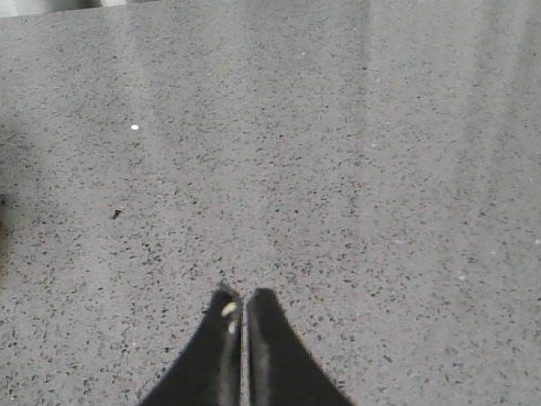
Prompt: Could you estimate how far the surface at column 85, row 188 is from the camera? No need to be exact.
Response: Close to 34 centimetres.

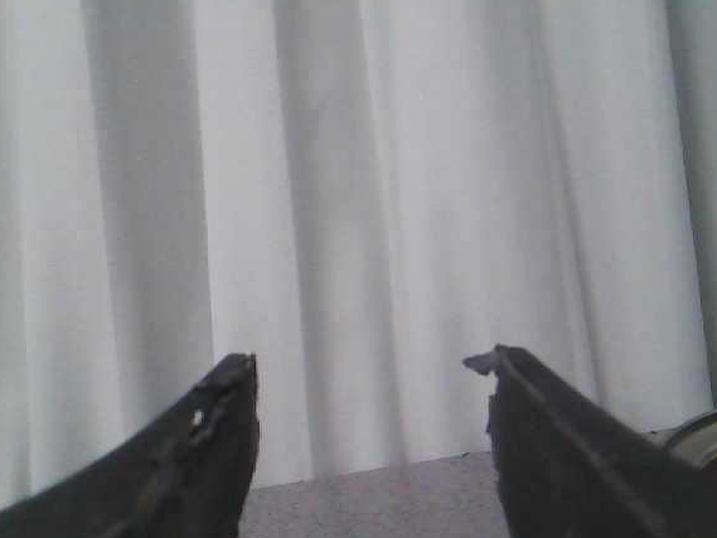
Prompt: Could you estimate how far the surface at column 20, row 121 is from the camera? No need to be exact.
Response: Close to 58 centimetres.

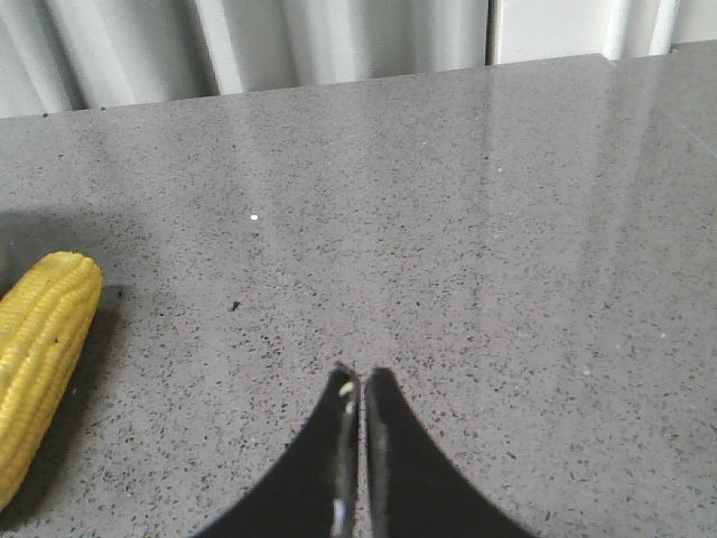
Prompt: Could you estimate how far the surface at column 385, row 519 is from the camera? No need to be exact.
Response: Close to 6 centimetres.

